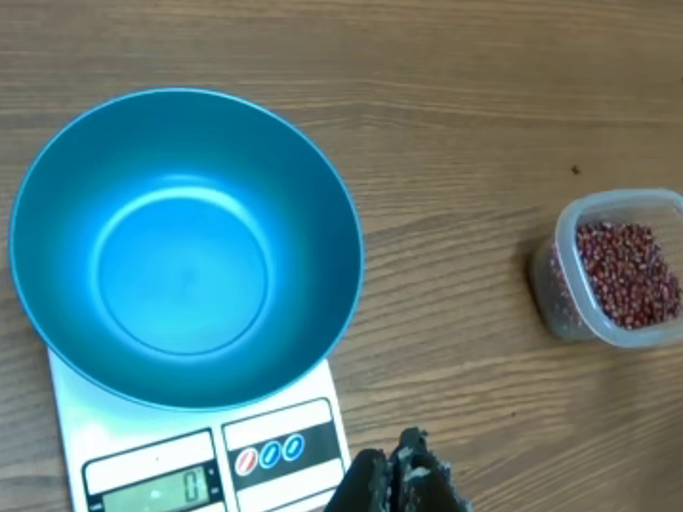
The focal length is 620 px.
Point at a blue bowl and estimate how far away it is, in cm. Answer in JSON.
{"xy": [189, 247], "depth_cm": 36.3}
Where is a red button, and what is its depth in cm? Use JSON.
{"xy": [248, 459], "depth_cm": 35.8}
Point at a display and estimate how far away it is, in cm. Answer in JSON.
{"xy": [166, 495], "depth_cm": 33.4}
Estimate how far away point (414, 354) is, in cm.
44.9
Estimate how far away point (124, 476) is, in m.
0.326
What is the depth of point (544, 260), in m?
0.493
